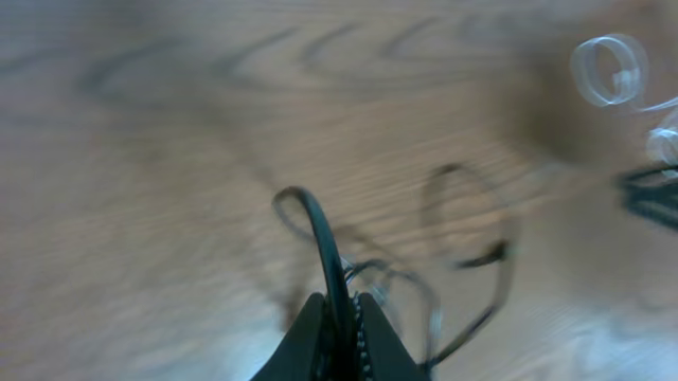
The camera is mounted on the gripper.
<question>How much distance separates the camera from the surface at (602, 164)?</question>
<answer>52.9 cm</answer>
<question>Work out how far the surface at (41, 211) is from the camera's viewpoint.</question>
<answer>26.7 cm</answer>
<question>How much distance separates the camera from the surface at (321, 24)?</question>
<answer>38.9 cm</answer>
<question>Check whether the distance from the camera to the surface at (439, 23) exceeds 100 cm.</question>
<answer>no</answer>
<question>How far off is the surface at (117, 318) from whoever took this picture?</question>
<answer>27.2 cm</answer>
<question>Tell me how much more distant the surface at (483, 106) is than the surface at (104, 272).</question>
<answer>18.5 cm</answer>
